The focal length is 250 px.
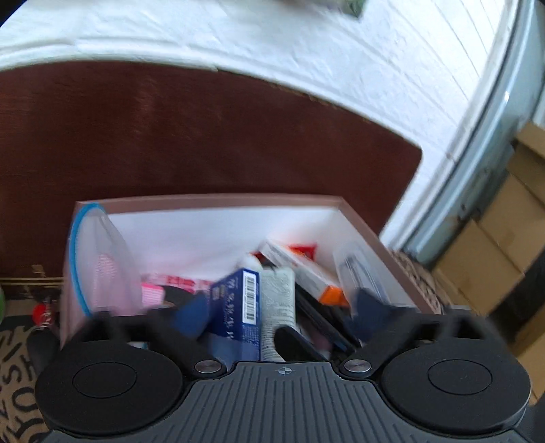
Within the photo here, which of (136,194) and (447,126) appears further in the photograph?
(447,126)

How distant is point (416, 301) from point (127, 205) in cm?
29.2

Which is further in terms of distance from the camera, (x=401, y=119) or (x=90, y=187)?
(x=401, y=119)

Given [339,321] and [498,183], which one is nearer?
[339,321]

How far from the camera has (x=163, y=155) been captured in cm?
19.2

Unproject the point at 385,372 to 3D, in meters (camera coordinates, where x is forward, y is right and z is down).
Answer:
(0.056, 0.027, 0.037)

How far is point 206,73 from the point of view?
0.539 ft

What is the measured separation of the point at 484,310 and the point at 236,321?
45.74 inches

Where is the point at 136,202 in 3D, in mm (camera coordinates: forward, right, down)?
(192, -125, -25)

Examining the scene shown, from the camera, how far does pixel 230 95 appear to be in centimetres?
18.6

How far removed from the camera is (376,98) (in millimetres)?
302

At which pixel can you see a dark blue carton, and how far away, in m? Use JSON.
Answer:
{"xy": [238, 307], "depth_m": 0.183}

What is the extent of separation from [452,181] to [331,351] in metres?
0.639

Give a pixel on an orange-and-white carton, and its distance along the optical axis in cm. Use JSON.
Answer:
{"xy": [307, 269], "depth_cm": 25.8}

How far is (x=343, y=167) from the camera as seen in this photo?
0.299 metres

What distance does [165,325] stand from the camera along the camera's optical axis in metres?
0.079

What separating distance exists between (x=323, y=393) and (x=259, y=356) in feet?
0.426

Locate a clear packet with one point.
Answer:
(361,273)

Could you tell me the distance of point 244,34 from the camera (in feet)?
0.585

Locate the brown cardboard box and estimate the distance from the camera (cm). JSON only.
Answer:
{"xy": [211, 200], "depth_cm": 23.3}

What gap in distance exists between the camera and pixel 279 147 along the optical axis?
0.241 m

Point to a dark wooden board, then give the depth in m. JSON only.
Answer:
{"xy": [204, 136], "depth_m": 0.200}
